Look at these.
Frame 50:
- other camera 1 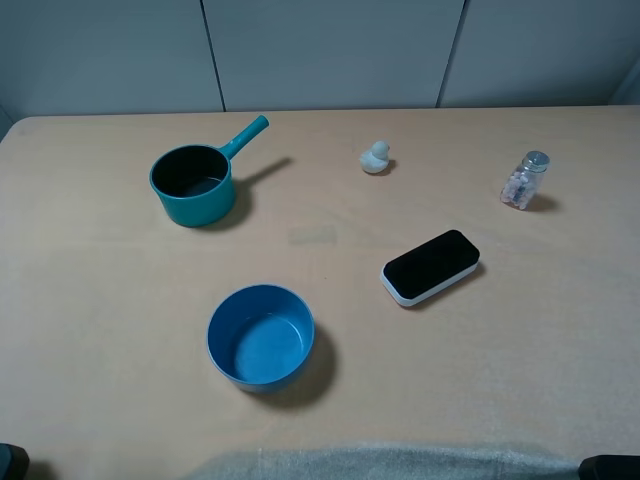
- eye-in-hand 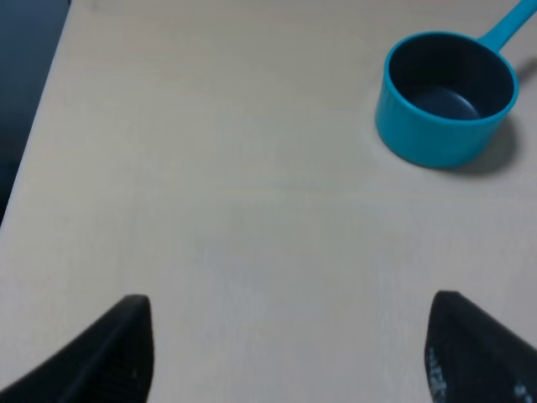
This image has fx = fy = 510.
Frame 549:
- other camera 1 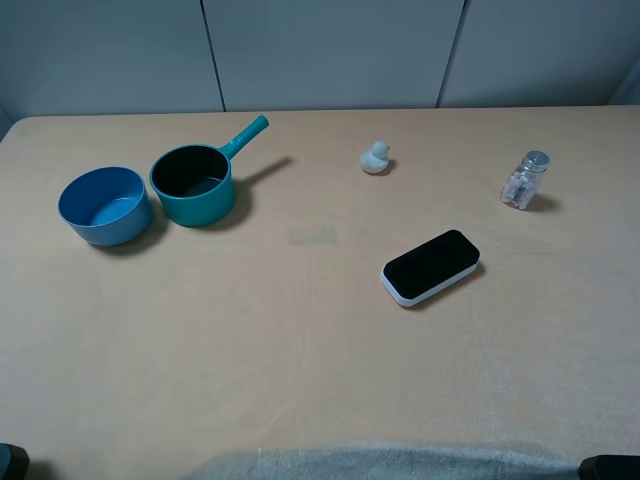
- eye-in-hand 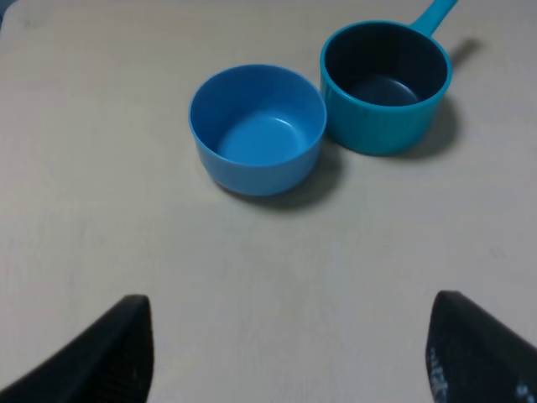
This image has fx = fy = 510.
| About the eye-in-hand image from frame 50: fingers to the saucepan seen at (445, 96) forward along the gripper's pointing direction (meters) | 0.39 |
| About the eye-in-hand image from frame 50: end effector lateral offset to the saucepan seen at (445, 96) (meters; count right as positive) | 0.17 |
